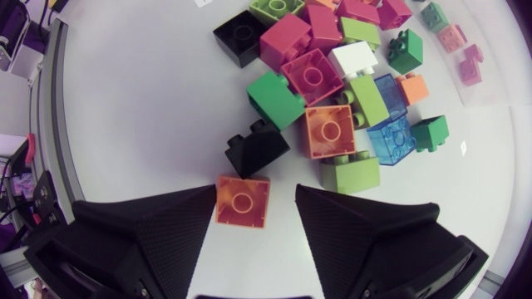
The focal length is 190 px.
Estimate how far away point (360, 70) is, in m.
0.105
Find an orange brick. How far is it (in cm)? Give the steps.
Location: (243, 194)
Opposite edges: (217, 199), (267, 204)
Size in pixels = sqrt((267 - 217)^2 + (204 - 199)^2) = 50 px
Physical size ≈ 3.1 cm
Depth = focal length * physical size / size in pixels = 190 * 3.1 / 50 = 11.8 cm
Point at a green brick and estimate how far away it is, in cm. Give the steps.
Location: (278, 105)
Opposite edges: (258, 79), (293, 121)
Size in pixels = sqrt((293 - 258)^2 + (121 - 79)^2) = 55 px
Physical size ≈ 3.1 cm
Depth = focal length * physical size / size in pixels = 190 * 3.1 / 55 = 10.7 cm
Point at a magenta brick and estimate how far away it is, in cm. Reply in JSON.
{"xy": [285, 41], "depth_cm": 10.6}
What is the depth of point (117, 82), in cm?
14.0
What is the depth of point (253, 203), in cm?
11.4
